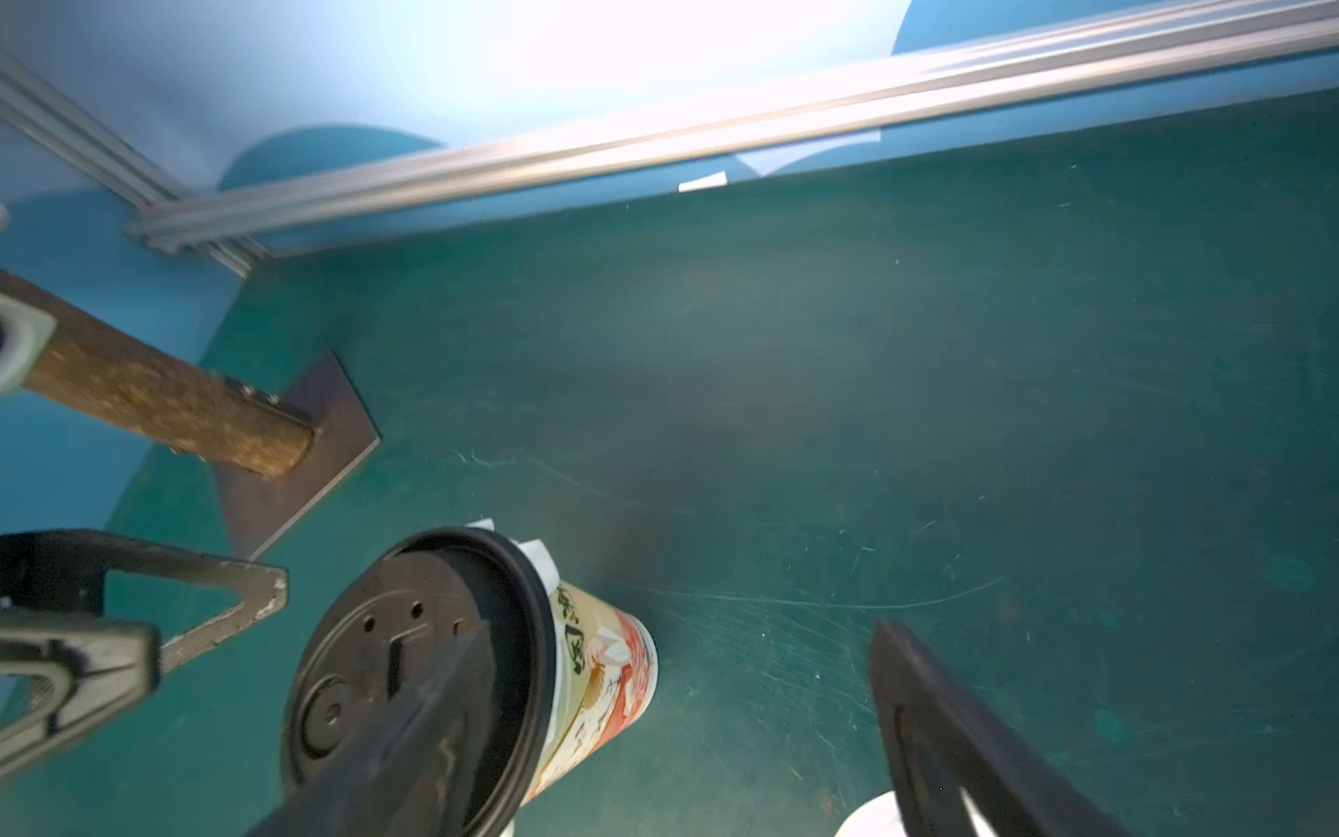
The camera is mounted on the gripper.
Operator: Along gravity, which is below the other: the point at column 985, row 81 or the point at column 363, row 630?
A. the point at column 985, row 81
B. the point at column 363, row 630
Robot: A
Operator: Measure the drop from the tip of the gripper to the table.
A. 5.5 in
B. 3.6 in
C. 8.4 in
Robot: C
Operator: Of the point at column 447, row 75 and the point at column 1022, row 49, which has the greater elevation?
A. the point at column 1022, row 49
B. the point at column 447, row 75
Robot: B
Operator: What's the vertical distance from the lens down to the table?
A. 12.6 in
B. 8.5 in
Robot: A
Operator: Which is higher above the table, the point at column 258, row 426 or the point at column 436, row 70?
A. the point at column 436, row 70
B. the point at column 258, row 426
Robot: A
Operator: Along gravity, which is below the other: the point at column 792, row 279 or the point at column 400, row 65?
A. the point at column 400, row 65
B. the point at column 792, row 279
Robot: B
